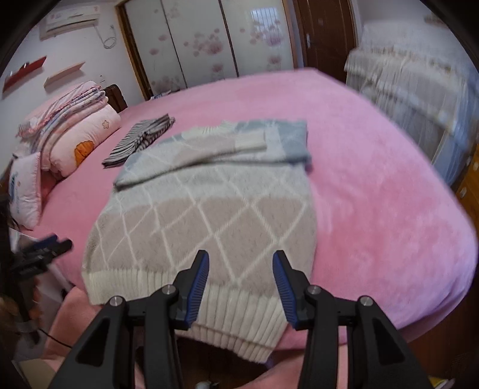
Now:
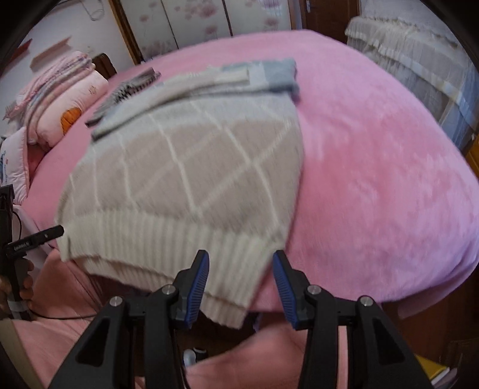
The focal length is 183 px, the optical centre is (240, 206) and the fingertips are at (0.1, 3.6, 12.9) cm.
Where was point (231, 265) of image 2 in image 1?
[263, 319]
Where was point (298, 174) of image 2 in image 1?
[313, 252]
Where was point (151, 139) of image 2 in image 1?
[182, 205]
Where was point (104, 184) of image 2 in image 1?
[140, 245]
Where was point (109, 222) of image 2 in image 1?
[152, 283]
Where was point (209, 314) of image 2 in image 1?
[242, 353]
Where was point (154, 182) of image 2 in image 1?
[195, 253]
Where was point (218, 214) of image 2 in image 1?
[255, 283]
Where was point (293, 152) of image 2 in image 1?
[309, 233]
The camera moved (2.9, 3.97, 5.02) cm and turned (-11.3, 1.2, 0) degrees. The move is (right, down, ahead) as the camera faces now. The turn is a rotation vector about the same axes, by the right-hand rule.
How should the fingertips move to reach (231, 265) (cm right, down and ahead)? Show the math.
In image 1: (263, 319)
Lens distortion: too large to triangulate
Depth ≈ 14.4 cm
Right of the camera ≈ -0.8 cm
Down from the camera ≈ 4.8 cm
Offset = (right, down, depth) - fingertips = (-0.8, 4.8, 14.4) - (0.1, 3.6, 12.9) = (-0.9, 1.2, 1.5) cm
Between the fingers? maybe
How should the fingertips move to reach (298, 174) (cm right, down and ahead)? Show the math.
In image 1: (313, 252)
Lens distortion: too large to triangulate
Depth ≈ 15.5 cm
Right of the camera ≈ 5.2 cm
Down from the camera ≈ -2.9 cm
Offset = (right, down, depth) - fingertips = (5.2, -2.9, 15.5) - (0.1, 3.6, 12.9) = (5.1, -6.5, 2.6) cm
Between the fingers? no
